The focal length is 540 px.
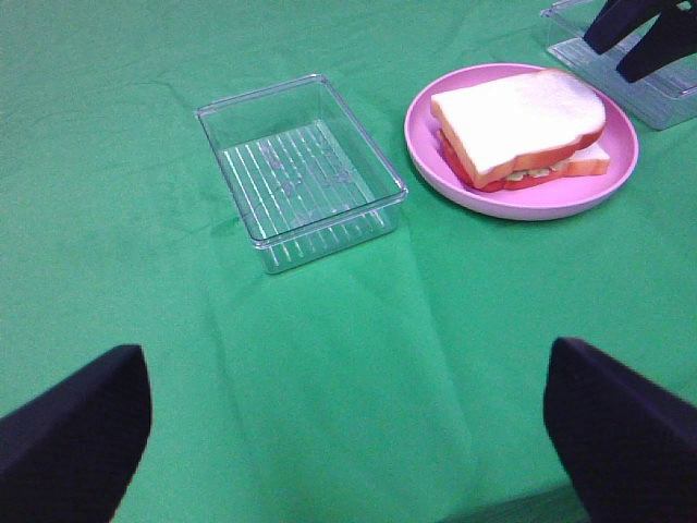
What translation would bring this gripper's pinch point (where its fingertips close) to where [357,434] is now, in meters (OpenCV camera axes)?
(0.008, 0.098, 0.235)

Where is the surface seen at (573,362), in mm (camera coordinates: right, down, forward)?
(45, 25, 108)

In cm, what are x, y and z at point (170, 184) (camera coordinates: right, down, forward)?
(-16.8, -5.1, 51.6)

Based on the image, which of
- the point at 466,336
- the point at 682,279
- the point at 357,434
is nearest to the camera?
the point at 357,434

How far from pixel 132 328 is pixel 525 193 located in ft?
1.144

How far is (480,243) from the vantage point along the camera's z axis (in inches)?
17.97

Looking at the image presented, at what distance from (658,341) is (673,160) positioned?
209mm

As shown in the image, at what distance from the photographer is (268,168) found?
0.526 m

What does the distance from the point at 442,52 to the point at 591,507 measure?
2.007 feet

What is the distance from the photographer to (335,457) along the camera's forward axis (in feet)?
1.138

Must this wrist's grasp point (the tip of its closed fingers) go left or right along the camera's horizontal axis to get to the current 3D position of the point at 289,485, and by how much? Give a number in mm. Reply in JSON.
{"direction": "left", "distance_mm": 36}

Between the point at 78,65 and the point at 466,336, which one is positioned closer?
the point at 466,336

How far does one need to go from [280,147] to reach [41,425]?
47.7 cm

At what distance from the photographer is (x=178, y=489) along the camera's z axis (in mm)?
338

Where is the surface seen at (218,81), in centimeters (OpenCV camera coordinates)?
(-14.8, -18.1, 62.4)

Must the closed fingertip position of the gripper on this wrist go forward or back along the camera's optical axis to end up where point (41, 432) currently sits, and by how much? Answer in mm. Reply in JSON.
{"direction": "back", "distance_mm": 39}

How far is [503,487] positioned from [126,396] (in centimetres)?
29.1

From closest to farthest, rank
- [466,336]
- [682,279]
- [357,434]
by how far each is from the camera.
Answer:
[357,434] < [466,336] < [682,279]

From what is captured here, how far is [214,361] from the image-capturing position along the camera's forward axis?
15.50 inches

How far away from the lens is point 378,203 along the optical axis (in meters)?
0.427

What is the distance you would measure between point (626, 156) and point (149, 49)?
554mm

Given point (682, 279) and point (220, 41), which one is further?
point (220, 41)

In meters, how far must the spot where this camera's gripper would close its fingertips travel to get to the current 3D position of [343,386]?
0.267

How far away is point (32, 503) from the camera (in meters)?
0.077

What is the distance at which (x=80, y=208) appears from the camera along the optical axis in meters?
0.499

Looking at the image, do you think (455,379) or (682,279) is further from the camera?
(682,279)

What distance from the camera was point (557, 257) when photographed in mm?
443
